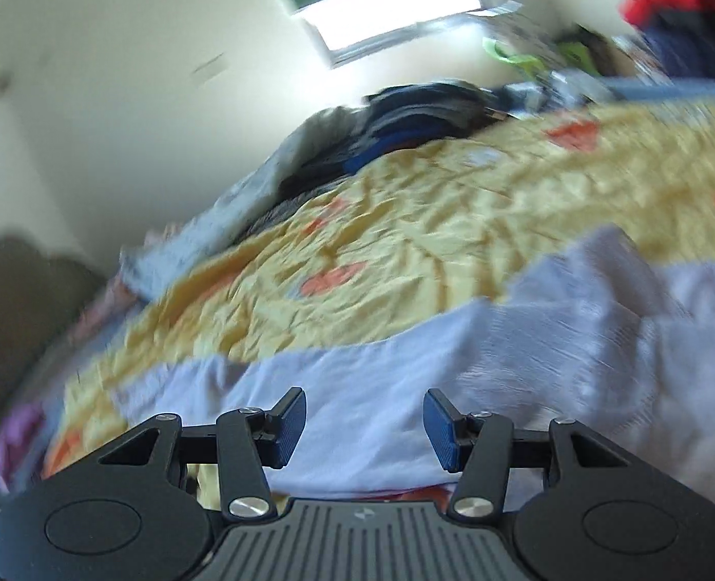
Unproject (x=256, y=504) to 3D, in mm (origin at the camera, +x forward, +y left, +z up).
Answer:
(56, 17, -36)

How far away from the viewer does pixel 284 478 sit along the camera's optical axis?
0.197m

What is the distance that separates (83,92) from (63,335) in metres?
1.377

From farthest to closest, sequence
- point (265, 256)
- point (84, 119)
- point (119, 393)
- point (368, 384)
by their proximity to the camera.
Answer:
point (84, 119), point (265, 256), point (119, 393), point (368, 384)

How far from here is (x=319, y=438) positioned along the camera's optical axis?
21.7 cm

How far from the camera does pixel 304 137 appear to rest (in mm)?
1073

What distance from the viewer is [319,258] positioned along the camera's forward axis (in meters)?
0.447

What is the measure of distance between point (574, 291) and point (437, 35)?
2.312 metres

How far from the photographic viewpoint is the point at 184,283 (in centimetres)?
61.1

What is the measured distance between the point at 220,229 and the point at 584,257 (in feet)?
2.877

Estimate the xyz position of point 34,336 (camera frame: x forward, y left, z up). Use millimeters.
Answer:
(1187, 1380, -179)

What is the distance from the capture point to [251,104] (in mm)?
1844

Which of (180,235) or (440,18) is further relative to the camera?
(440,18)

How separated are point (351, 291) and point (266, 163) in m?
0.934

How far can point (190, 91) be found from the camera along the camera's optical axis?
5.663 feet

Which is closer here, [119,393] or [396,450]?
[396,450]

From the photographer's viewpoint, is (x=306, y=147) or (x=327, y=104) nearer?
(x=306, y=147)

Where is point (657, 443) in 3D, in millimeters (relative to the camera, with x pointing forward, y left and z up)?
(109, -121, -60)

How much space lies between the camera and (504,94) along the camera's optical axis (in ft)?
3.161

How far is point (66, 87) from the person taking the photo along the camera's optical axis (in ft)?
4.853

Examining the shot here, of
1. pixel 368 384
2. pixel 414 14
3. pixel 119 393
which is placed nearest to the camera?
pixel 368 384

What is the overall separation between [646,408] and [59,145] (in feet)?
8.343

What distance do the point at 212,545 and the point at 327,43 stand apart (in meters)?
2.280
